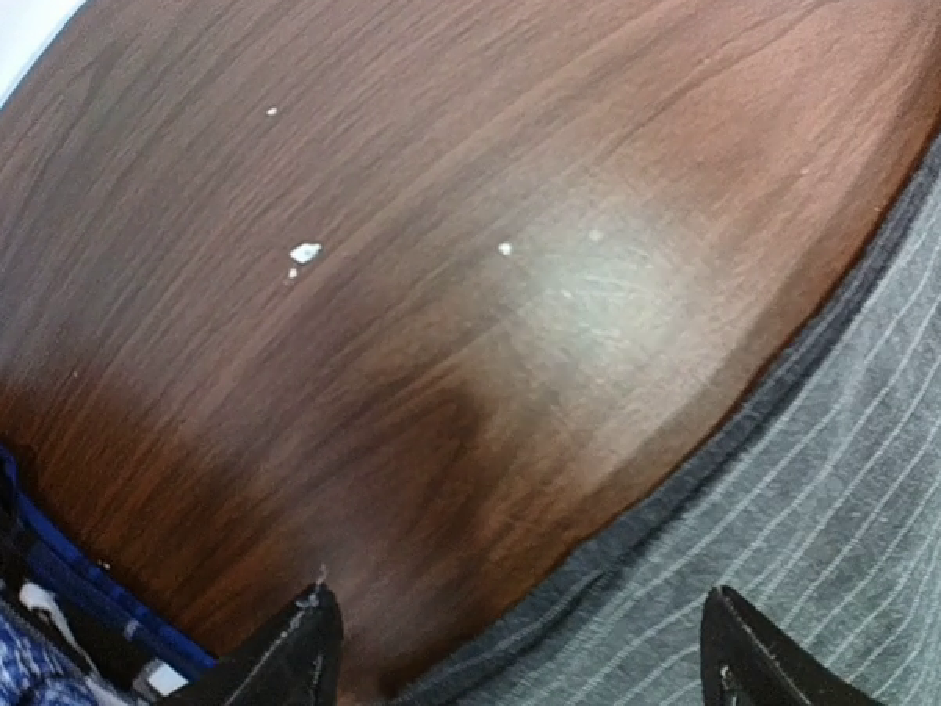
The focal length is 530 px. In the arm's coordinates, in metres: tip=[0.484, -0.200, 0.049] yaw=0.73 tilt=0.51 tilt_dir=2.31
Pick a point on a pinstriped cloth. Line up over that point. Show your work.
Pinstriped cloth: at (843, 501)
Where the gripper would land: (520, 558)
Gap right in the image: about 0.096 m
Gap up in the image: about 0.010 m
Image right, in the arm's axes = (cos(yaw), sin(yaw)) = (cos(0.73), sin(0.73)) = (0.745, 0.667)
Image up, in the arm's axes = (-sin(yaw), cos(yaw)) = (-0.667, 0.745)
Move = gap right * image right + gap up * image up = 0.096 * (0.745, 0.667) + 0.010 * (-0.667, 0.745) = (0.065, 0.071) m
Target = tip + move = (0.484, -0.200) + (0.065, 0.071) = (0.549, -0.129) m
Length of the move = sqrt(0.065^2 + 0.071^2) = 0.096 m
Lined up before the move (within 0.02 m)? 0.096 >= 0.02, so no
